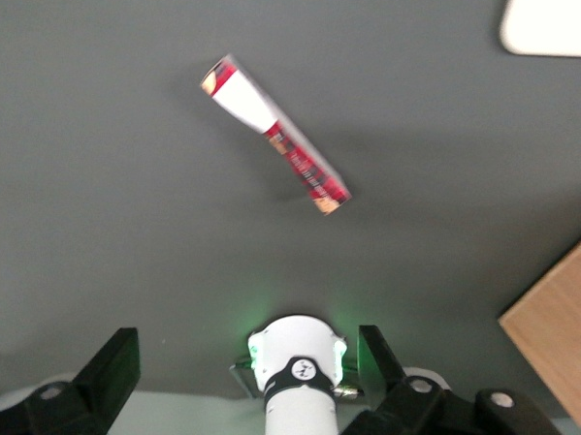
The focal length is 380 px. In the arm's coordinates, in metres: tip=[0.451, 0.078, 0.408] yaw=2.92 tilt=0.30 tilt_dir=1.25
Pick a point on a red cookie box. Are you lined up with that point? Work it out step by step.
Red cookie box: pixel (275, 135)
Spot straight below the gripper: (270, 123)
Gap right in the picture: about 0.006 m
Gap up in the picture: about -0.015 m
Picture right, in the arm's axes = (cos(yaw), sin(yaw)) = (cos(2.92), sin(2.92)) = (-0.976, 0.220)
Picture up, in the arm's axes = (-sin(yaw), cos(yaw)) = (-0.220, -0.976)
Move = gap right * picture right + gap up * picture up = 0.006 * (-0.976, 0.220) + (-0.015) * (-0.220, -0.976) = (-0.003, 0.016) m
Target = tip + move = (0.451, 0.078) + (-0.003, 0.016) = (0.448, 0.094) m
Distance to move = sqrt((-0.003)^2 + 0.016^2) = 0.016 m
Lined up (within 0.02 m)? 0.016 < 0.02, so yes
